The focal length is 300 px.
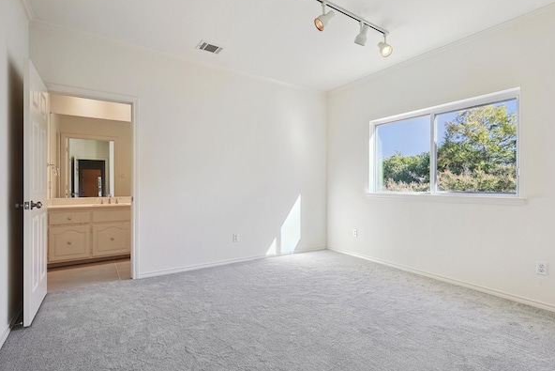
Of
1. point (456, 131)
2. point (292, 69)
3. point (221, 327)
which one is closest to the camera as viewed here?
point (221, 327)

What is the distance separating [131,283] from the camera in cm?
331

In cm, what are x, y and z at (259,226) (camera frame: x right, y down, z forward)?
(-27, 62, 442)

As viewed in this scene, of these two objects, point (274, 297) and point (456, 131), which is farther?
point (456, 131)

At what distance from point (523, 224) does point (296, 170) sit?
115 inches

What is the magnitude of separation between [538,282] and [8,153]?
4.59m

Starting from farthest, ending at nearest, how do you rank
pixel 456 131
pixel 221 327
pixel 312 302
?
pixel 456 131, pixel 312 302, pixel 221 327

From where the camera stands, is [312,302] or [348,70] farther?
[348,70]

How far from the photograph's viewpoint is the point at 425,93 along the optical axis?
3639 mm

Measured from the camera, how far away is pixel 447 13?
2.73 metres

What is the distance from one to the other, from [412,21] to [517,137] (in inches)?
60.2

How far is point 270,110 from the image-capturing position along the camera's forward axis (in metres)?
4.52

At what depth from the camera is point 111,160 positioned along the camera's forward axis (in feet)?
16.2

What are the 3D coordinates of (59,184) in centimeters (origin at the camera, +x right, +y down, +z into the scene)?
(-333, -1, 455)

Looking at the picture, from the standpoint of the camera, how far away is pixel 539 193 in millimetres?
2687

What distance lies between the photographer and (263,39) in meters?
3.26

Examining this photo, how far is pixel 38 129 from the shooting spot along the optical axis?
8.60ft

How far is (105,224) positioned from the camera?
14.5 ft

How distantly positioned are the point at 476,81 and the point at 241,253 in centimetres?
353

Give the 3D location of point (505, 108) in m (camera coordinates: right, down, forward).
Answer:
(2.33, -0.78, 3.02)

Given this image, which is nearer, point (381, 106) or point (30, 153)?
point (30, 153)

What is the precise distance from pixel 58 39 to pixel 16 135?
3.99ft

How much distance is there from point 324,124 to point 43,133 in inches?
151
